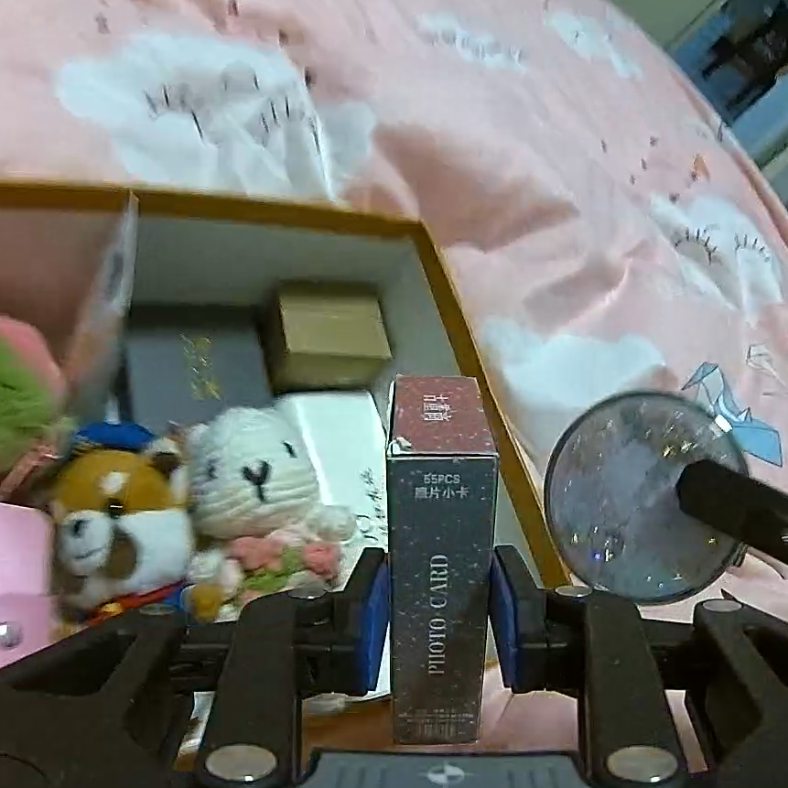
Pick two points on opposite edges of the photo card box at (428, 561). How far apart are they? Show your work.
Physical size ≈ 1.9 cm
Opposite edges: (389, 561), (491, 561)
Size in pixels = 491 − 389 = 102 px
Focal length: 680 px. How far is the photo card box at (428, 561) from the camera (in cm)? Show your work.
Depth = focal length × physical size / size in pixels = 680 × 1.9 / 102 = 12.7 cm
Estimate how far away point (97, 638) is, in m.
0.08
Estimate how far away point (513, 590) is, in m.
0.12
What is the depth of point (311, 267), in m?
0.34
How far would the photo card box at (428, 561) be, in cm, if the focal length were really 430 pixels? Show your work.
Depth = focal length × physical size / size in pixels = 430 × 1.9 / 102 = 8.0 cm
